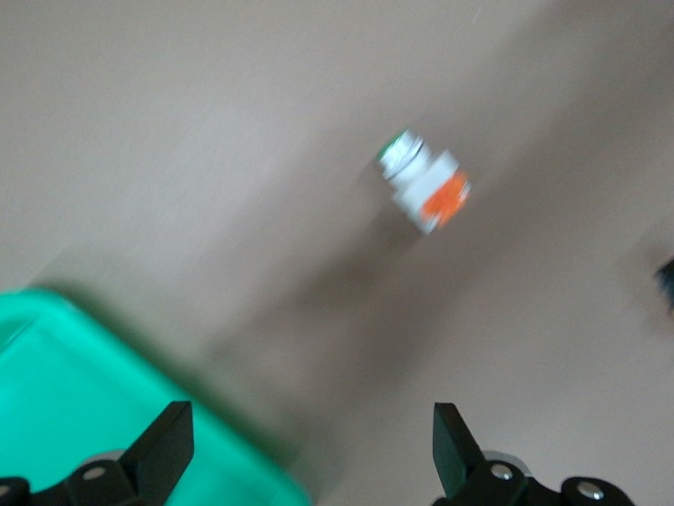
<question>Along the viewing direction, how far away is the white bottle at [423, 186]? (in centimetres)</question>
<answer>The white bottle at [423, 186] sits about 27.6 cm away.</answer>
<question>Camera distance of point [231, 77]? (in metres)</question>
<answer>I'd say 0.263 m.</answer>
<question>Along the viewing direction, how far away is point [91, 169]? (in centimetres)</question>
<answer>Maybe 25.9 cm.</answer>
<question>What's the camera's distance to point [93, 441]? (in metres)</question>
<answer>Maybe 0.288 m.</answer>
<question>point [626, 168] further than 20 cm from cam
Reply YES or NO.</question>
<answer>YES</answer>
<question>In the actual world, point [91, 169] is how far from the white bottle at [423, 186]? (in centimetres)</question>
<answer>Looks like 21.7 cm.</answer>
